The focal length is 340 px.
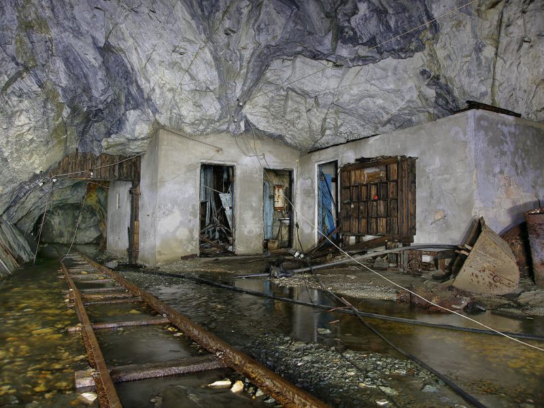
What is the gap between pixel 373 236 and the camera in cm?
891

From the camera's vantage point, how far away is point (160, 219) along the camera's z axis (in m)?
9.47

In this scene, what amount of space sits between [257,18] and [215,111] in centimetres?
282

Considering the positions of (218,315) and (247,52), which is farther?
(247,52)

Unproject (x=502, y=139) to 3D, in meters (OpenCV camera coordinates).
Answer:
(4.86, -1.35, 7.25)

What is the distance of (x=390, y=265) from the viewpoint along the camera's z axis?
8008 mm

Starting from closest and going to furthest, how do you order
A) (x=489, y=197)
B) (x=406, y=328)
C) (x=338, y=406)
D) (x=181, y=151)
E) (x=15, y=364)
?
(x=338, y=406)
(x=15, y=364)
(x=406, y=328)
(x=489, y=197)
(x=181, y=151)

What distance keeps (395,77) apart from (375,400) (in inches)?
296

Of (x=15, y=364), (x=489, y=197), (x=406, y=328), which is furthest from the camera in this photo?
(x=489, y=197)

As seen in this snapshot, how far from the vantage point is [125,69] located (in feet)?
27.5

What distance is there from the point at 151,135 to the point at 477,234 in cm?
862

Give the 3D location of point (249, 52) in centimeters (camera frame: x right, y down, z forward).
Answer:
(-53, -366, 830)

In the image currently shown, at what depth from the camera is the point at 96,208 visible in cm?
1698

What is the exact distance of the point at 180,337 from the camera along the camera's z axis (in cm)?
364

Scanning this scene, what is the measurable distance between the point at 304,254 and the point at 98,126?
6.88m

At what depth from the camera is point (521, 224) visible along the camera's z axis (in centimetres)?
652

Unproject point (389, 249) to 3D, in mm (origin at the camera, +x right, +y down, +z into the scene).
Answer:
(2542, 995, 7457)

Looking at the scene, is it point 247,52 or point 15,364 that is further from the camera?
point 247,52

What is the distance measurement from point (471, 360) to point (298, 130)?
8445 millimetres

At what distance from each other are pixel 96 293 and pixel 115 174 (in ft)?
18.7

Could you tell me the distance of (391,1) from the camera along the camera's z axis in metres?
6.81

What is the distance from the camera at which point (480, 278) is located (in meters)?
5.73

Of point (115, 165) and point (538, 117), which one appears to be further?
point (115, 165)
